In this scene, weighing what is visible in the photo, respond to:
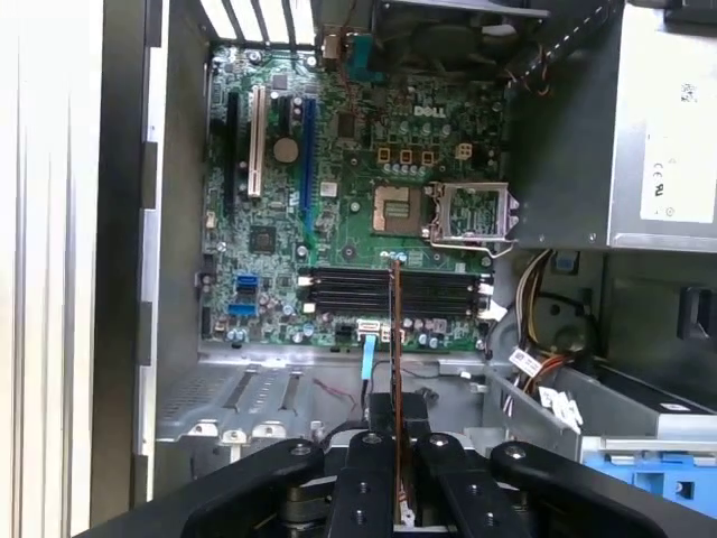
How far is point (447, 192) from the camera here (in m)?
0.369

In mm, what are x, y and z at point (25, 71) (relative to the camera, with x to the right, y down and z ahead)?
(-274, -166, 359)

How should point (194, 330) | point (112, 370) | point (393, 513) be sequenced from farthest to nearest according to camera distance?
point (194, 330)
point (112, 370)
point (393, 513)

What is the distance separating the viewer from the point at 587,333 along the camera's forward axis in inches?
15.83

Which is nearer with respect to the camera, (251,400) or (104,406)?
(104,406)

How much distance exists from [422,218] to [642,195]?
169 millimetres

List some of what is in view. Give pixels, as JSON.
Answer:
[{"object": "ram", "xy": [394, 337]}]

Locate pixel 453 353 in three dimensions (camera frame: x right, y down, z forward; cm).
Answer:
(8.4, 7.1, 39.5)

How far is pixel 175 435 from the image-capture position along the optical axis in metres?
0.232

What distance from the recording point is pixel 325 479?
106 mm

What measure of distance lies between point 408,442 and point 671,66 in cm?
24.8

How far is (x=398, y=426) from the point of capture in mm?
135

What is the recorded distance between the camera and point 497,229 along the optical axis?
0.359 m

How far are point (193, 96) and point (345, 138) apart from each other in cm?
12.1

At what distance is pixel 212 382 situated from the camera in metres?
0.322

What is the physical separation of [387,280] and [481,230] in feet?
0.304

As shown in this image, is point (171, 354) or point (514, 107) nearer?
point (171, 354)

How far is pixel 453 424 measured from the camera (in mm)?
404
